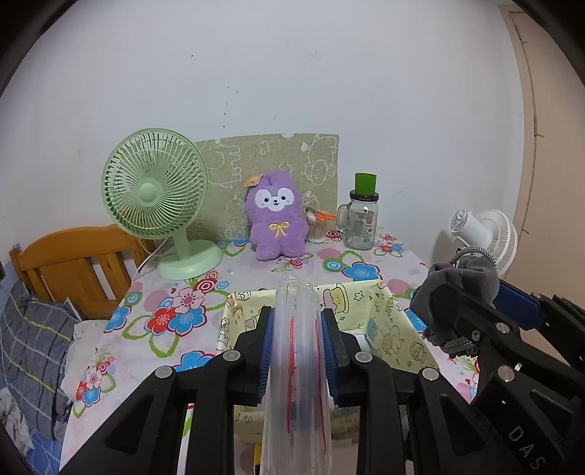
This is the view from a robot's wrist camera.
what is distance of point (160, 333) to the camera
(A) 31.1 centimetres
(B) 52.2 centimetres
A
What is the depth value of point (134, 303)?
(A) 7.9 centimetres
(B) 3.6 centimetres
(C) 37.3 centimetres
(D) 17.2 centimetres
C
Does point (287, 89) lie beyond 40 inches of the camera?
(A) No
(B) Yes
A
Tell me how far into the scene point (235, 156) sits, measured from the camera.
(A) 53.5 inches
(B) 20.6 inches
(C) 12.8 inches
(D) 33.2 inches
B
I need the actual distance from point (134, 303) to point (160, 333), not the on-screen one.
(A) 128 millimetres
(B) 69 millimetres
A
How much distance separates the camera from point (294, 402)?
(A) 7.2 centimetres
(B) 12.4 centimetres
A
